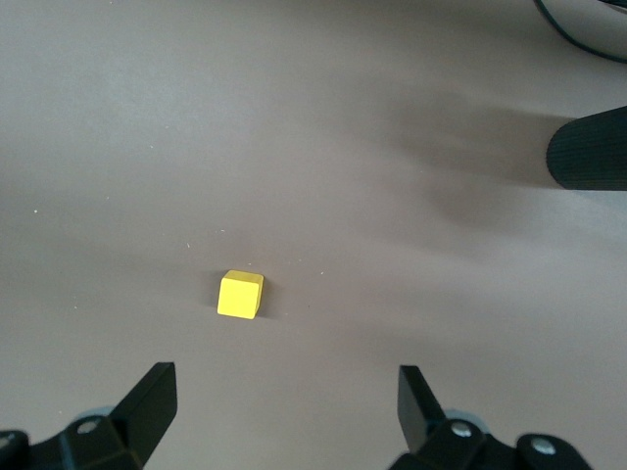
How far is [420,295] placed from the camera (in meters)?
0.54

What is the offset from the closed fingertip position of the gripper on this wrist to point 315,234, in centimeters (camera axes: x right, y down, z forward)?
(1.1, -6.3, 36.8)

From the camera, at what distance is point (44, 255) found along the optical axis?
54.0 centimetres

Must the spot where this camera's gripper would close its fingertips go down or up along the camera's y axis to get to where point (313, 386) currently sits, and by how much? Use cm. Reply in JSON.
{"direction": "down", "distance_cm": 16.5}

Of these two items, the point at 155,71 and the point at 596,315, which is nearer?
the point at 155,71

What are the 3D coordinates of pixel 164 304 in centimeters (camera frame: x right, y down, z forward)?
(-22.1, 9.8, 55.0)

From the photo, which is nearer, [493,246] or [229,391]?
[493,246]

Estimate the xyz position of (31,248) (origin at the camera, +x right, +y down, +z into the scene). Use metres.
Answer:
(-0.407, 0.017, 0.538)

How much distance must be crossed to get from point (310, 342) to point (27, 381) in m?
0.43

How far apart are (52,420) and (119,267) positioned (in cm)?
27.2

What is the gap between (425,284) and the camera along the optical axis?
1.777ft

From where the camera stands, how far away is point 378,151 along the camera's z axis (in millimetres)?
514

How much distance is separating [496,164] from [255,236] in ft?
1.14

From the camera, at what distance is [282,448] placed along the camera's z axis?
584 millimetres

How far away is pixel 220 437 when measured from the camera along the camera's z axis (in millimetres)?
582

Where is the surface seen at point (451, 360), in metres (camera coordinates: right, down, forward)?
(0.200, 0.184, 0.559)

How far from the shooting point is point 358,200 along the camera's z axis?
1.719 ft

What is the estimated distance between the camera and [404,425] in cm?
13.9

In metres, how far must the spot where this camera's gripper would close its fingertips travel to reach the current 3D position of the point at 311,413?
0.46

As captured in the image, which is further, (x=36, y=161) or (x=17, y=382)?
(x=17, y=382)

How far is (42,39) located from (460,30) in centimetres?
54.9

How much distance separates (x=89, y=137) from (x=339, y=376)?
49.0 centimetres

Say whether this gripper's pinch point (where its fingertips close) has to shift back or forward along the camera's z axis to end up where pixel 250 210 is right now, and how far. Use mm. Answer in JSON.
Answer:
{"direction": "forward", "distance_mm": 363}

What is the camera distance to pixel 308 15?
0.49 m

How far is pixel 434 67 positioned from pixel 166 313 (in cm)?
50.7
